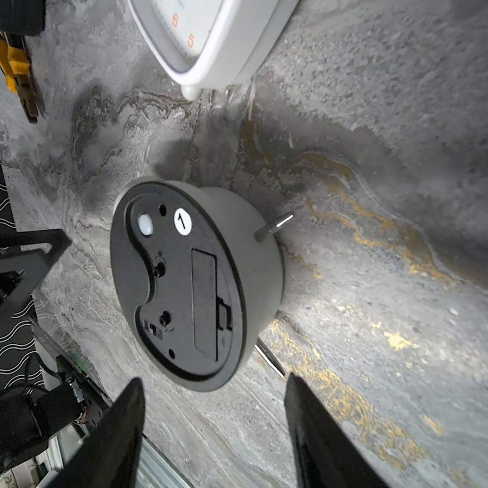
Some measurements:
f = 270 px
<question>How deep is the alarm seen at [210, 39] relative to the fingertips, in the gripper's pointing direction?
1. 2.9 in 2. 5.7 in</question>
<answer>1</answer>
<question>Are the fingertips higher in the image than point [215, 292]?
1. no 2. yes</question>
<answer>1</answer>
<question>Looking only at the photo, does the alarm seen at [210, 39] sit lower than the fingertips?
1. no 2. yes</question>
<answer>1</answer>
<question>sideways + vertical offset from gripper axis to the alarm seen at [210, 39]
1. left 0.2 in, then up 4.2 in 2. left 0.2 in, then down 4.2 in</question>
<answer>1</answer>
